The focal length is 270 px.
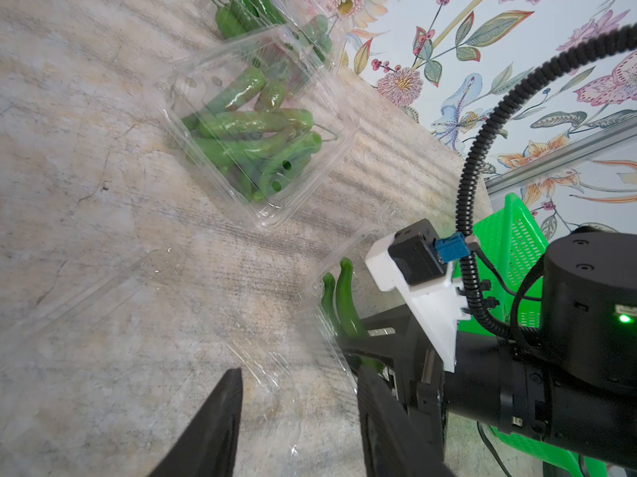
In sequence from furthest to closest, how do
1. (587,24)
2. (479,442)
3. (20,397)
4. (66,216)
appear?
(587,24), (479,442), (66,216), (20,397)

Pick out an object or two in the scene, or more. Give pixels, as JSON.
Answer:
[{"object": "empty clear container", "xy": [267, 368]}]

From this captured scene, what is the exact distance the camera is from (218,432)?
0.07 m

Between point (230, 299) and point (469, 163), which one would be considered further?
point (230, 299)

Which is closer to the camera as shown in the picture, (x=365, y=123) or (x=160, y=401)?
(x=160, y=401)

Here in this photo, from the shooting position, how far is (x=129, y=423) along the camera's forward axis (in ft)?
0.52

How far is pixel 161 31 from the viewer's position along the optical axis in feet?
0.82

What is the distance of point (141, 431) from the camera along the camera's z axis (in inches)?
6.36

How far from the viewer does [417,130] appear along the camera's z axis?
576mm

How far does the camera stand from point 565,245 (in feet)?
0.50

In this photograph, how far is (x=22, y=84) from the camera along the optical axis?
16.9 centimetres

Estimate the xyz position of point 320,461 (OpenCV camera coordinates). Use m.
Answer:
(0.001, 0.177, 0.231)

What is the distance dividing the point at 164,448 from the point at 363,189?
0.34 m

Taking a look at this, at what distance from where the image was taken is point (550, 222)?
705 millimetres

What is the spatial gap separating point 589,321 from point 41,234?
11.79 inches

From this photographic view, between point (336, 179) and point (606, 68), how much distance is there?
21.52 inches

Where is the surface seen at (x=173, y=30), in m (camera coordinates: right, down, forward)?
(-0.148, -0.199, 0.259)

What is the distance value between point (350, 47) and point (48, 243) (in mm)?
464
